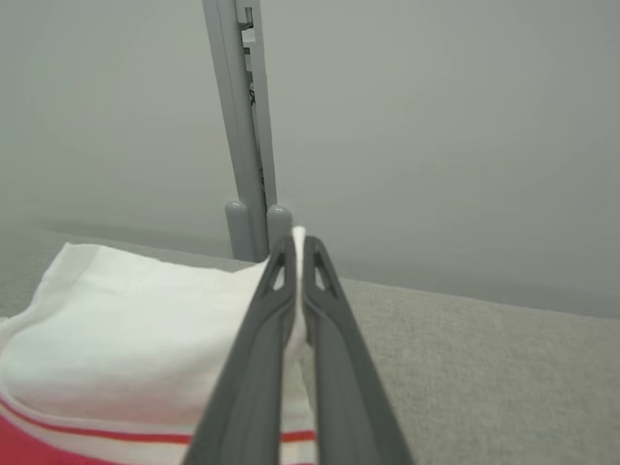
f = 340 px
Operator: Guess how far point <535, 12> is from the lens.
Robot: Approximately 307 millimeters.
Operator: Compared to point <604, 66>, how much farther from the lens is point <206, 209>?
Robot: Approximately 231 millimeters.
Operator: From this vantage point, how far off is point <612, 116>?
Robot: Approximately 340 millimeters.
Operator: Distance of point <203, 237> relative to point <206, 209>?
Robot: Approximately 66 millimeters.
Operator: Can you see whether point <203, 237> or point <477, 329> is farther from the camera?
Robot: Point <203, 237>.
Operator: In this image, is point <220, 234> over 200 millimeters away from the camera? Answer yes or no.
Robot: Yes.
